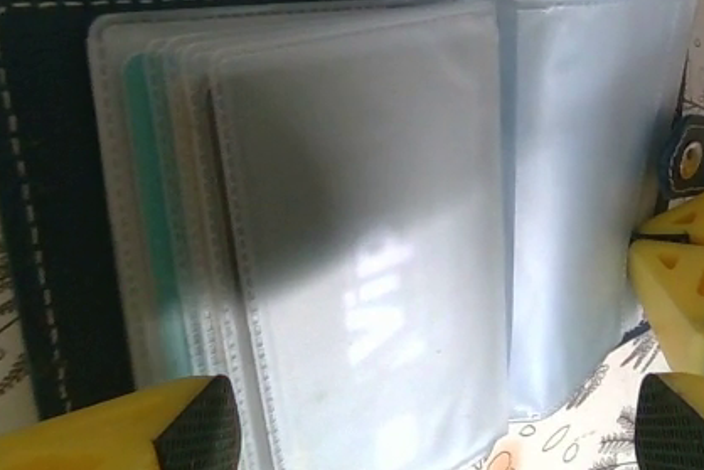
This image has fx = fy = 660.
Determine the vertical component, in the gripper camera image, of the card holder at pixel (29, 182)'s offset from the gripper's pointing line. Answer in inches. 1.2 inches up
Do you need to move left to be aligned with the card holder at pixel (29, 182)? Yes
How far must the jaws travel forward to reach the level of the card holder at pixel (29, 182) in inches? 0.3 inches
